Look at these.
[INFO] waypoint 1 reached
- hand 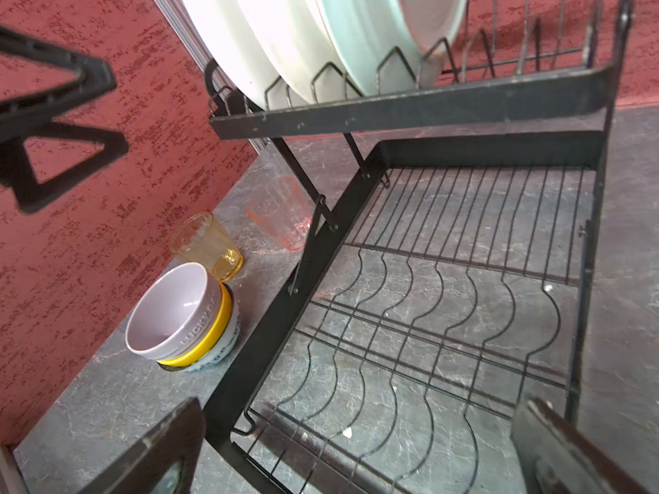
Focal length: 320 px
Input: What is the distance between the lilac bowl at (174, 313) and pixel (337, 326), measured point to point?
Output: Around 222 millimeters
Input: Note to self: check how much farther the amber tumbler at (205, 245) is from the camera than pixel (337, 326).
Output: Around 136 millimeters
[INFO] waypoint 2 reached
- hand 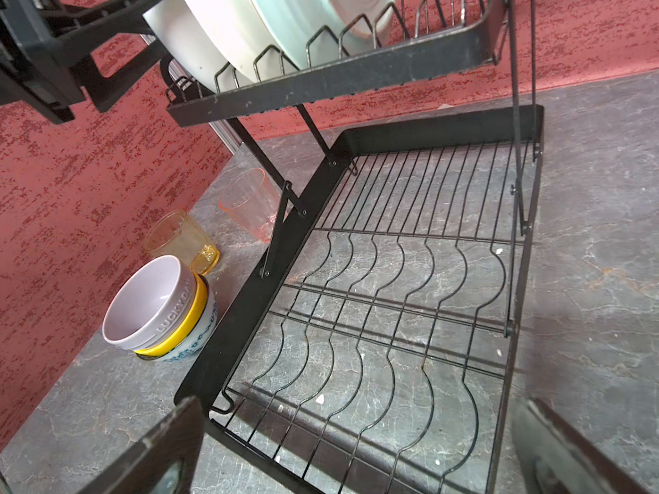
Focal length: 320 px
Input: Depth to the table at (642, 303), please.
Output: Around 245 millimeters
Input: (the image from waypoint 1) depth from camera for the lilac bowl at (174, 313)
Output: Around 438 millimeters
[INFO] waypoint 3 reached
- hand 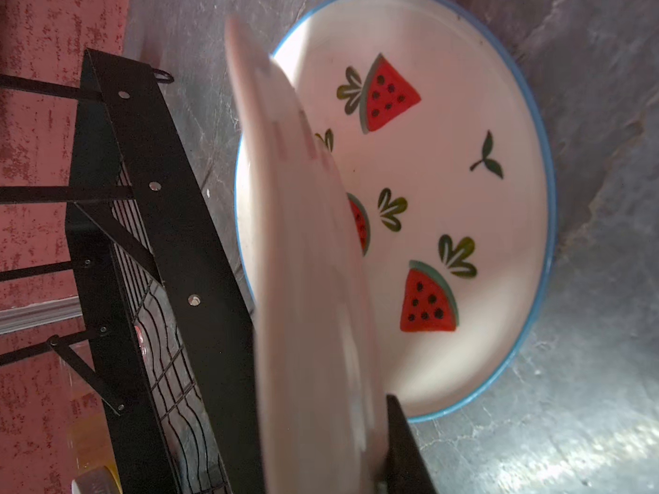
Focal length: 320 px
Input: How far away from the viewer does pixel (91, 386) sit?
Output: Around 400 millimeters
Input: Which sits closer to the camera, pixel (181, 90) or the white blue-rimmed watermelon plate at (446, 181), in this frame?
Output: The white blue-rimmed watermelon plate at (446, 181)
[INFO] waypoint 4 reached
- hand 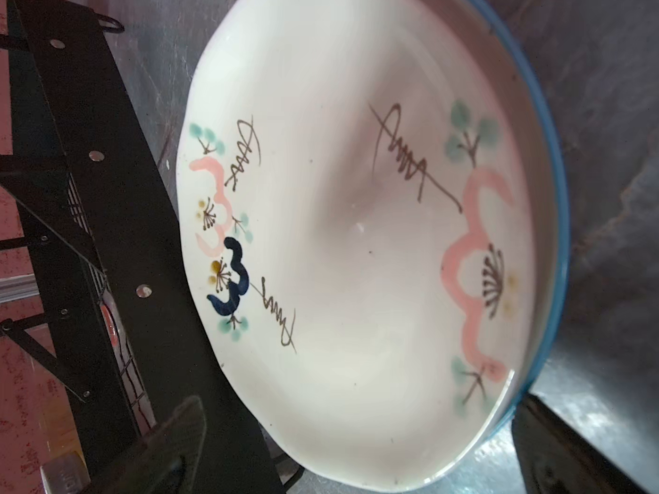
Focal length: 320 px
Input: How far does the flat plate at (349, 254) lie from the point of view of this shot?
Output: Around 137 millimeters
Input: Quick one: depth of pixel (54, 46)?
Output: Around 242 millimeters
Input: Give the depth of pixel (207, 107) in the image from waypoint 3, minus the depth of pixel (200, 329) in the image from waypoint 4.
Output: 87 millimeters
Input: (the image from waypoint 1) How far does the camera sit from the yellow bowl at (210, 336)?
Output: Around 387 millimeters
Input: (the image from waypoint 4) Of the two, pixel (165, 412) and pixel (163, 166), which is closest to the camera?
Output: Pixel (165, 412)
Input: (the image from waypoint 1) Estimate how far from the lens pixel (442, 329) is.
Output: Around 315 millimeters
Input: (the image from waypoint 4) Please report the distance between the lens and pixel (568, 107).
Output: Around 87 millimeters
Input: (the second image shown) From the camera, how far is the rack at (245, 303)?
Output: Around 385 millimeters
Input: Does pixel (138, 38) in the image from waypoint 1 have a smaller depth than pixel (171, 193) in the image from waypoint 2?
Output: Yes
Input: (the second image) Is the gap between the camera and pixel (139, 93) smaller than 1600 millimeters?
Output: Yes
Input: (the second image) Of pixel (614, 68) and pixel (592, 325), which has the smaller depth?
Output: Pixel (592, 325)
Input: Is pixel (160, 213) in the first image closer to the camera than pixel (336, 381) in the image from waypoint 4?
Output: No
